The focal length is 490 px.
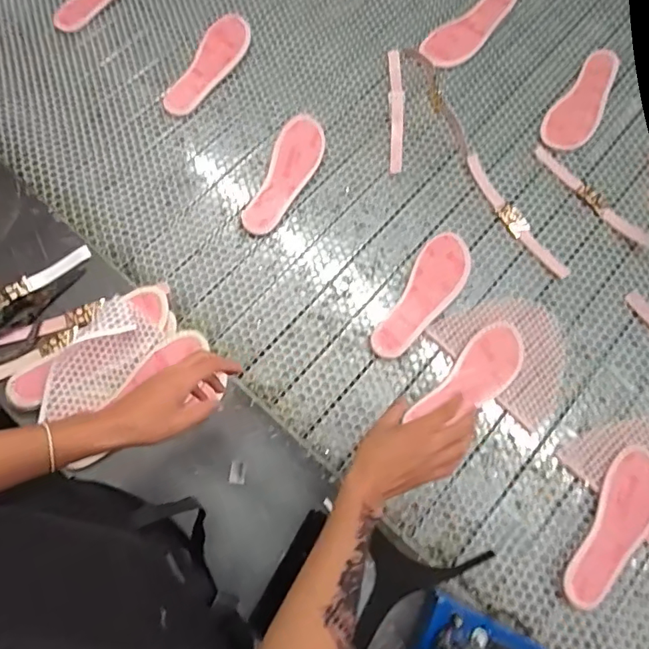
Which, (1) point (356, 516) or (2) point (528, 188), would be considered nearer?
(1) point (356, 516)

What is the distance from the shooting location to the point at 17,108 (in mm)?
846

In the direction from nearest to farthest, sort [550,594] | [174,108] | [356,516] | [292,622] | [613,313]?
[292,622] < [356,516] < [550,594] < [613,313] < [174,108]

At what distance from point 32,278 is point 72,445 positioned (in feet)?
1.267

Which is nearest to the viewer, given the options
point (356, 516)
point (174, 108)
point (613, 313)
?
point (356, 516)

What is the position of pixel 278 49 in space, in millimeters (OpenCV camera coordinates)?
(-86, -509, 900)

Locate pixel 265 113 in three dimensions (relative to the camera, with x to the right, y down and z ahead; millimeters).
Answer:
(-105, -375, 865)

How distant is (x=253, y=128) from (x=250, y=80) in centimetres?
9.7

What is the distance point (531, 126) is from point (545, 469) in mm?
575

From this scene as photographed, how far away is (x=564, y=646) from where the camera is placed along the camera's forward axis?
613mm

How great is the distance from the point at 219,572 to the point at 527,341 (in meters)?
0.540

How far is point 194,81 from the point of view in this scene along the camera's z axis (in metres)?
0.859

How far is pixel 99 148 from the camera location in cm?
82.7

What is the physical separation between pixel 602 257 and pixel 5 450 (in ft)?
2.731

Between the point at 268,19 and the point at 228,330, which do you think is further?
the point at 268,19

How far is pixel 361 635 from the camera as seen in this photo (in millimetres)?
604

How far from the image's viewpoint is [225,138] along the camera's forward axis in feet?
2.789

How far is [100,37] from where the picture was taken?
89.6cm

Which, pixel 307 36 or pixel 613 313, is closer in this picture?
pixel 613 313

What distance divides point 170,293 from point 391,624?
0.547 metres

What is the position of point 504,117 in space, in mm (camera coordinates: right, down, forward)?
(317, -363, 854)

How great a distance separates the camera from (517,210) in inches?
31.51

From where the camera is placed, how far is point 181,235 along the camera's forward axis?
30.91 inches
